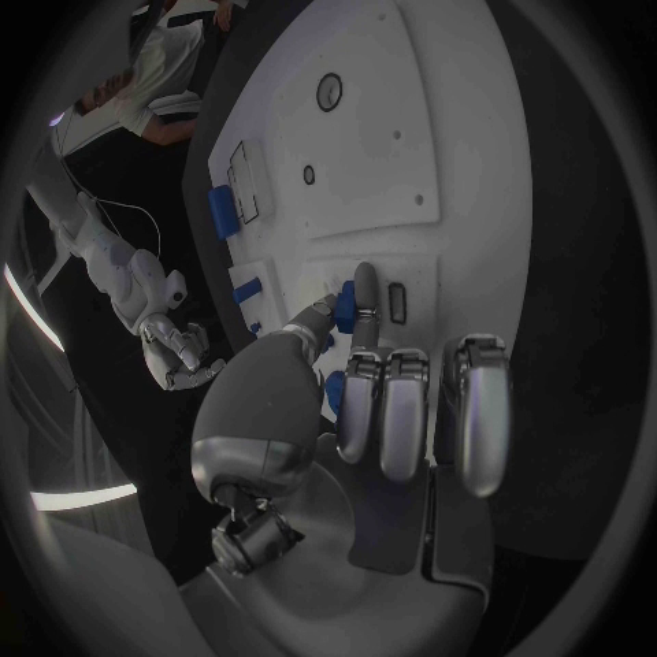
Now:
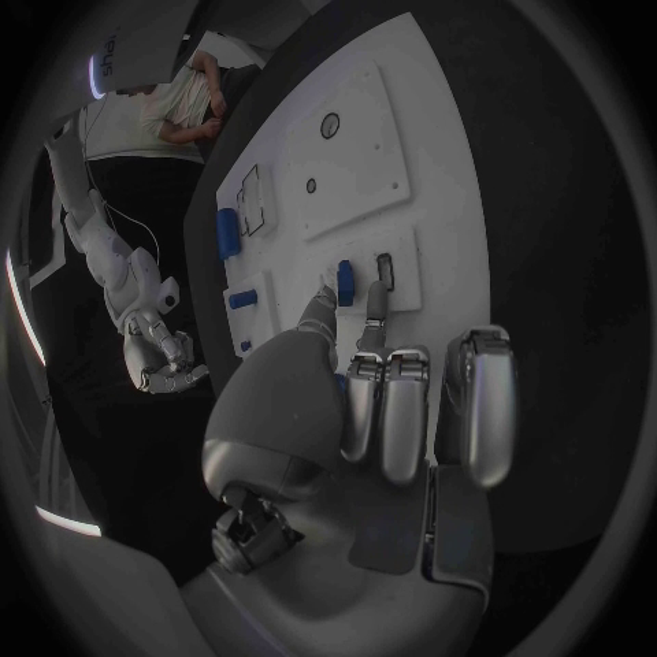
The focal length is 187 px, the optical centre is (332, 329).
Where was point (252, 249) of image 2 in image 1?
[251, 234]
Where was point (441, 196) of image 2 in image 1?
[479, 225]
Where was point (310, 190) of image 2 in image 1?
[308, 181]
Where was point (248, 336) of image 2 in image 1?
[257, 318]
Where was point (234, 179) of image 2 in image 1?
[223, 149]
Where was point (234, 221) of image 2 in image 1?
[229, 199]
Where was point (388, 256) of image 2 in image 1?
[402, 287]
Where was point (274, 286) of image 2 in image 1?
[278, 276]
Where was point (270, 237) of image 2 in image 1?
[268, 223]
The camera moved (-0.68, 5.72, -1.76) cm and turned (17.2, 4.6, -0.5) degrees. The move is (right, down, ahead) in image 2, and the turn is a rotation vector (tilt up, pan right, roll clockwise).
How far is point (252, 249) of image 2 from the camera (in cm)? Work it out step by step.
Match in image 1: (251, 234)
Lens distortion: too large to triangulate
Estimated depth ≈ 24.8 cm
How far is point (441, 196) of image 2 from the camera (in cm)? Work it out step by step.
Match in image 1: (479, 225)
Lens distortion: too large to triangulate
Estimated depth ≈ 10.6 cm
